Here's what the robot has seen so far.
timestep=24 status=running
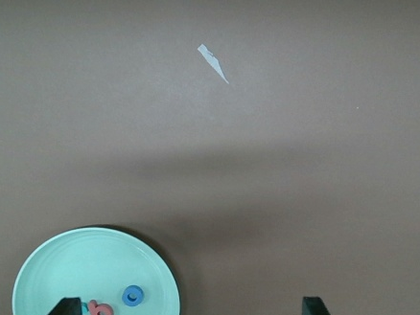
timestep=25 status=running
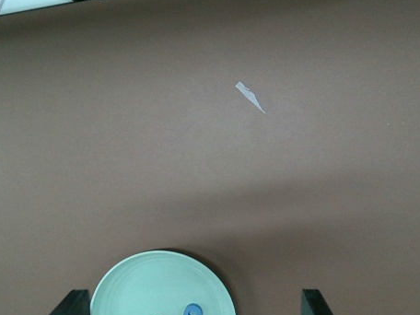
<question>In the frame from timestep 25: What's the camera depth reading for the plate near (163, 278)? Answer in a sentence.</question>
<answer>The plate near (163, 278) appears at a camera distance of 19.1 in.</answer>
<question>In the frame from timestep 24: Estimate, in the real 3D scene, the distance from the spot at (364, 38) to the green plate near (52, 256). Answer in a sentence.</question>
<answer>The spot at (364, 38) and the green plate near (52, 256) sit about 18.0 in from each other.</answer>
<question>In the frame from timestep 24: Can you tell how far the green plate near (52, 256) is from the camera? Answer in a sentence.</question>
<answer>The z-distance from the camera to the green plate near (52, 256) is 17.7 in.</answer>
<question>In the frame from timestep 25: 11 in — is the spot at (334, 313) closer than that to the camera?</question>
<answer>No.</answer>
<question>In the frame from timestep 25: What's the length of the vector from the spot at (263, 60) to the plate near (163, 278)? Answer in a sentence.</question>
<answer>The distance from the spot at (263, 60) to the plate near (163, 278) is 12.7 in.</answer>
